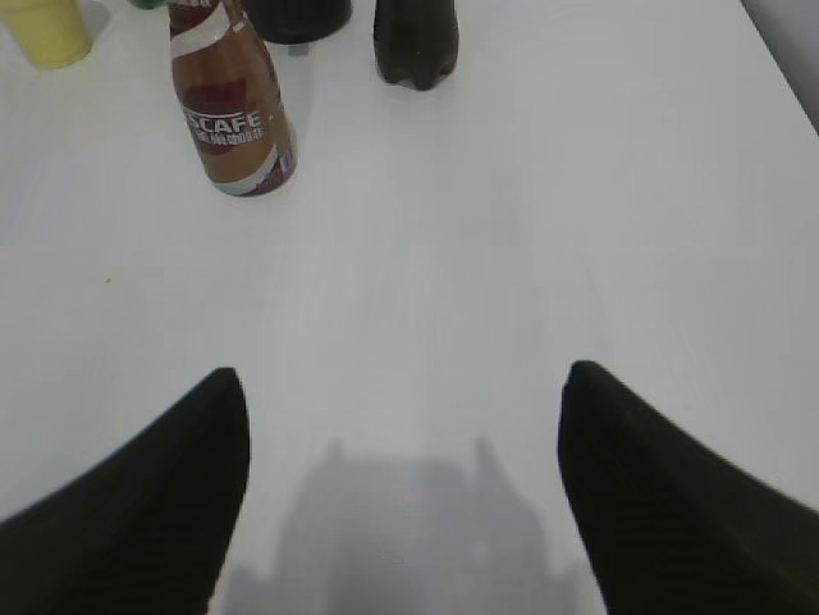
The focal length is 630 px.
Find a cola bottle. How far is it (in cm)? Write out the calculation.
Pixel: (416, 37)
Edges: (375, 44), (458, 44)
Size in pixels = 458 - 375 = 83 px
Physical size ≈ 5.3 cm
Depth = focal length * physical size / size in pixels = 630 * 5.3 / 83 = 40.2 cm
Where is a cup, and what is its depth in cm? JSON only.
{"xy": [49, 31], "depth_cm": 43.3}
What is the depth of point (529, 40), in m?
0.446
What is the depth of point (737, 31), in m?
0.439
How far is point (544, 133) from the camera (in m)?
0.386
